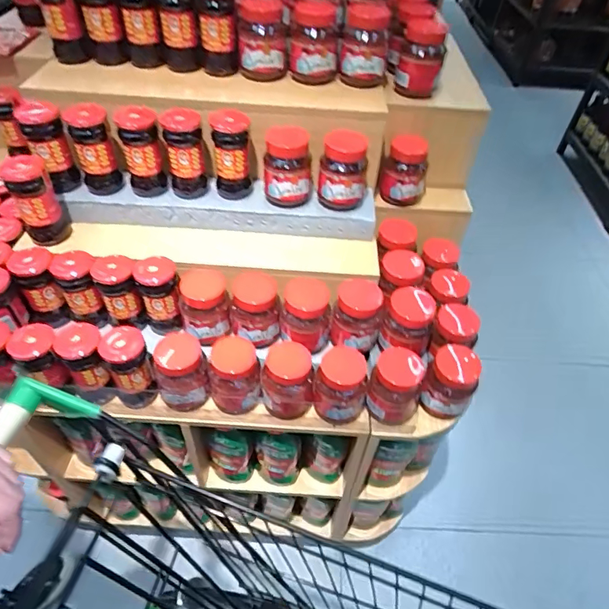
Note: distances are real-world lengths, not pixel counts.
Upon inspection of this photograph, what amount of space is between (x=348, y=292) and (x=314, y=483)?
468 millimetres

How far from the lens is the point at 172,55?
0.835 m

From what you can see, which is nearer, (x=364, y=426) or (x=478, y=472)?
(x=364, y=426)

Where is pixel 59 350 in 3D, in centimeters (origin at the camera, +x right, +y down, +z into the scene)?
(-36.8, 6.9, 68.7)

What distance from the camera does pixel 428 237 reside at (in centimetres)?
98.6

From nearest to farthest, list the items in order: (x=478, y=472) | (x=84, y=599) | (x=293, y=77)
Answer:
1. (x=293, y=77)
2. (x=84, y=599)
3. (x=478, y=472)

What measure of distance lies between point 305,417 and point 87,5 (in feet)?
2.585

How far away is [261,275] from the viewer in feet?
2.510

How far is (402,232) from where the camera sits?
90.9 centimetres

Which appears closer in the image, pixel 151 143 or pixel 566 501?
pixel 151 143

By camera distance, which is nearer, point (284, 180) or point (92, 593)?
point (284, 180)

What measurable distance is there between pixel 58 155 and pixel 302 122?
16.45 inches

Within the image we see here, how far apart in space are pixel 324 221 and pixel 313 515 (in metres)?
0.809

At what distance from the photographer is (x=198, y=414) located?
77.9 cm

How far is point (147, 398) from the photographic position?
29.51 inches

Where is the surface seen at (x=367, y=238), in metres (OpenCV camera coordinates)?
(0.120, -0.124, 0.870)

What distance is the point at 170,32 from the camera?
2.644ft

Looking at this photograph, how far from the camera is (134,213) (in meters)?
0.826

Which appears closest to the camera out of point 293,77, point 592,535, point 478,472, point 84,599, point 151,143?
point 151,143

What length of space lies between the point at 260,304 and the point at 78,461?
61.1 centimetres

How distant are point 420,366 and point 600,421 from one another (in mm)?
1356

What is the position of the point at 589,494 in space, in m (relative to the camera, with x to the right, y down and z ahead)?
(0.952, 0.635, 1.530)

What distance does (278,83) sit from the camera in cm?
86.4
